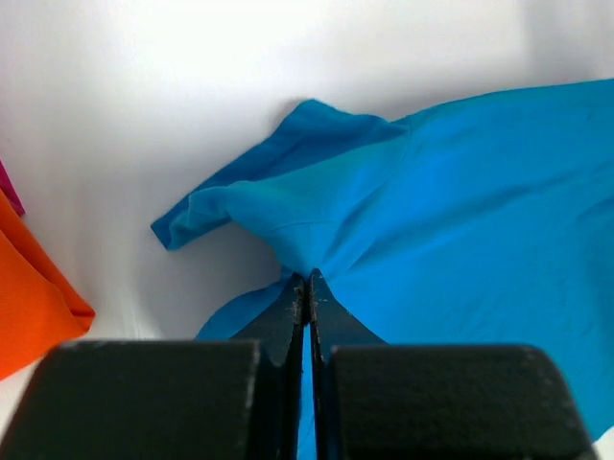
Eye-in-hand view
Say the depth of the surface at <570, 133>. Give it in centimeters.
42.0 cm from the camera.
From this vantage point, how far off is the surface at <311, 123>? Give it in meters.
Around 0.293 m.
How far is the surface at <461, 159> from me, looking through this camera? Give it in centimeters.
I'd estimate 36.1 cm.
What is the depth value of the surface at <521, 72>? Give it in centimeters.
Close to 39.9 cm.
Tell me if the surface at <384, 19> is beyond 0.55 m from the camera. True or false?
False.
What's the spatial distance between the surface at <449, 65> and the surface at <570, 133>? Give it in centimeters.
It comes to 17.9 cm.
